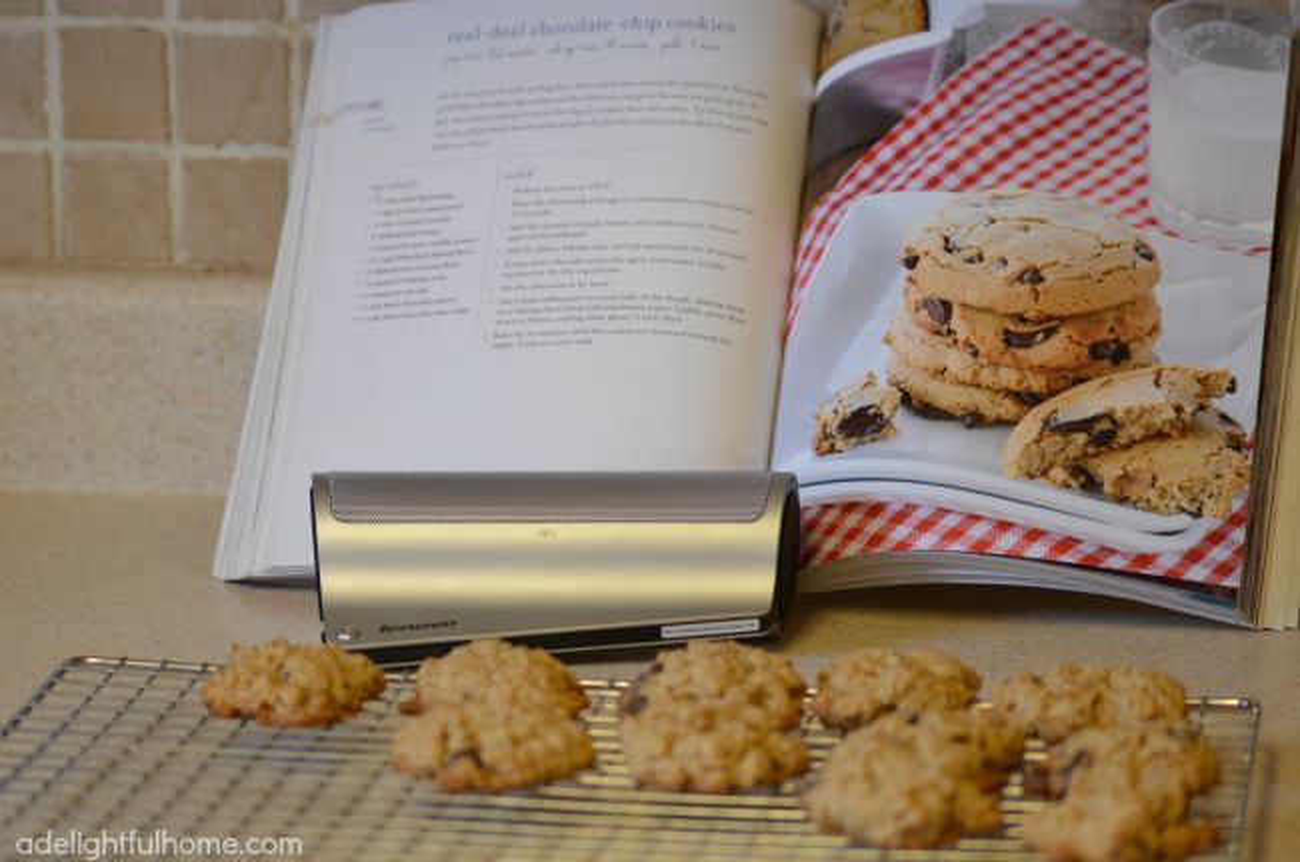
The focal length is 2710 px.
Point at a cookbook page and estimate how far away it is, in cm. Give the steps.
Location: (1041, 319)
Edges: (925, 547), (1193, 23)
Apparent size = √((1193 − 925)² + (547 − 23)²) = 589 px
Real size ≈ 21.0 cm
Depth = focal length × real size ÷ apparent size = 2710 × 21.0 ÷ 589 = 96.6 cm
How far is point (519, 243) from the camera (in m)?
1.03
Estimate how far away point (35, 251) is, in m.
1.15
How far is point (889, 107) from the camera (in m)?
1.04
